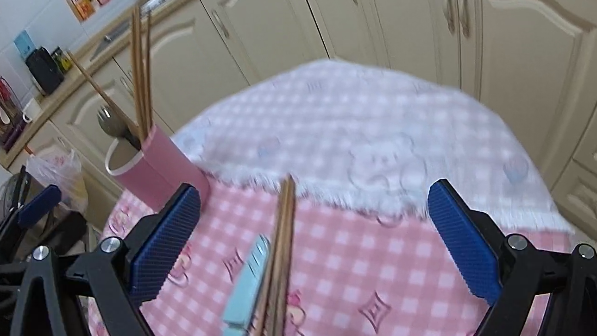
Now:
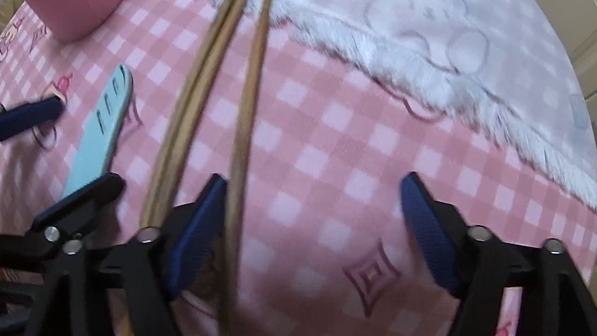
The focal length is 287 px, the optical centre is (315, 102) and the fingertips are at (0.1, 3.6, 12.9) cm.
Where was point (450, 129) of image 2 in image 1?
[407, 225]
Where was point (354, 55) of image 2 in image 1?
[344, 204]
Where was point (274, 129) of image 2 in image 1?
[312, 251]
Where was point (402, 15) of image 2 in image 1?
[368, 169]
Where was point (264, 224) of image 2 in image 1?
[315, 296]
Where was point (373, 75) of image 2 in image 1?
[356, 210]
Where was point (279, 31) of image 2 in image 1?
[305, 200]
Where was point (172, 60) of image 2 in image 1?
[253, 227]
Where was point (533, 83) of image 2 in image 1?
[465, 172]
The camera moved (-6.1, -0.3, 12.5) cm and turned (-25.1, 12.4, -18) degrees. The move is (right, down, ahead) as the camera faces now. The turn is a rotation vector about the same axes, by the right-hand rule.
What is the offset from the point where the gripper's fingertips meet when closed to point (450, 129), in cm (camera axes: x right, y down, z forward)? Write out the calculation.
Same point in image 1: (407, 225)
Lens distortion: large, but it mostly cancels out here
With the camera's turn undone = (407, 225) rotated by (25.1, -12.4, 18) degrees = (318, 102)
Parallax in x = 318 − 450 = -132 px
Pixels from centre = 318 − 315 = 3 px
Depth = (focal length × move right − pixels from centre × move ahead) ÷ parallax = (287 × (-6.1) − 3 × 12.5) ÷ (-132) = (-1750.7 − 37.5) ÷ (-132) = -1788.2 ÷ (-132) = 13.5 cm
Right of the camera ≈ 6.9 cm
Down from the camera ≈ 1.4 cm
Offset = (right, down, depth) − fingertips = (6.9, 1.4, 13.5) − (0.1, 3.6, 12.9) = (6.8, -2.2, 0.6) cm
Between the fingers? no
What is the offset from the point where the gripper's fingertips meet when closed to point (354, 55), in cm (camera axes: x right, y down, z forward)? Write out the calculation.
Same point in image 1: (344, 204)
Lens distortion: small
With the camera's turn undone = (344, 204) rotated by (25.1, -12.4, 18) degrees = (270, 70)
Parallax in x = 270 − 354 = -84 px
Pixels from centre = 270 − 315 = -45 px
Depth = (focal length × move right − pixels from centre × move ahead) ÷ parallax = (287 × (-6.1) − (-45) × 12.5) ÷ (-84) = (-1750.7 − (-562.5)) ÷ (-84) = -1188.2 ÷ (-84) = 14.1 cm
Right of the camera = (x − centre x) × depth ÷ focal length = (354 − 315) × 14.1 ÷ 287 = 1.9 cm
Down from the camera = (y − centre y) × depth ÷ focal length = (55 − 102) × 14.1 ÷ 287 = -2.3 cm
Offset = (right, down, depth) − fingertips = (1.9, -2.3, 14.1) − (0.1, 3.6, 12.9) = (1.8, -5.9, 1.2) cm
Between the fingers? no
